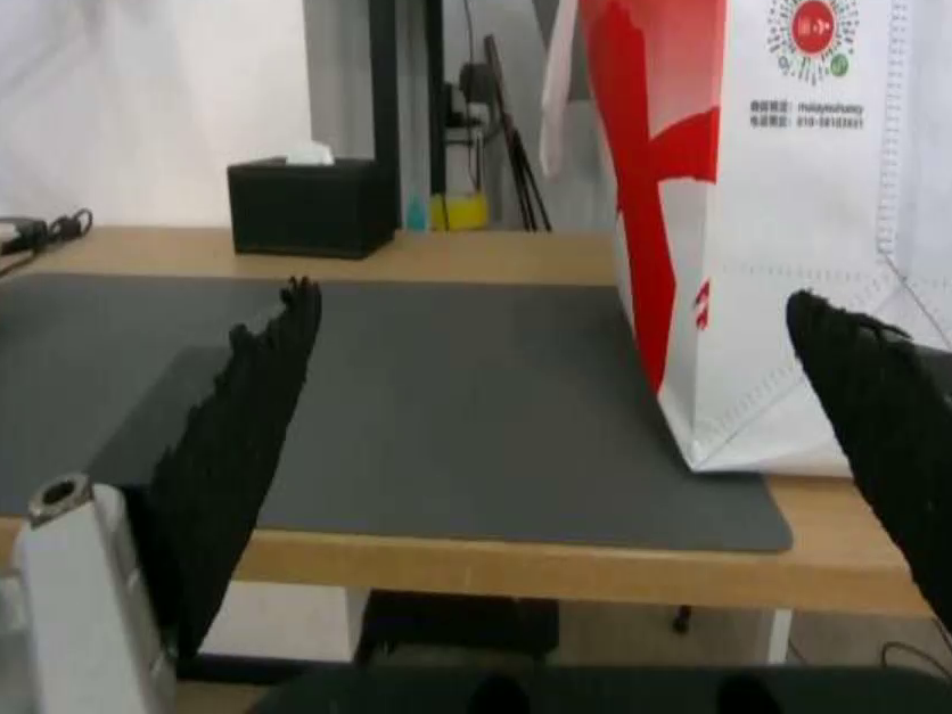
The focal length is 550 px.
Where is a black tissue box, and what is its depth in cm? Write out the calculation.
Location: (335, 211)
Endpoints: (230, 205), (395, 209)
Apparent size = √((395 - 230)² + (209 - 205)²) = 165 px
Physical size ≈ 22.2 cm
Depth = focal length × physical size / apparent size = 550 × 22.2 / 165 = 74.0 cm
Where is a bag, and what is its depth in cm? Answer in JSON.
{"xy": [821, 66], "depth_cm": 28.0}
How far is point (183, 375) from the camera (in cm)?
8.7
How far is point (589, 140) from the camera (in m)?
2.794
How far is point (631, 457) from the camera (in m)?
0.349
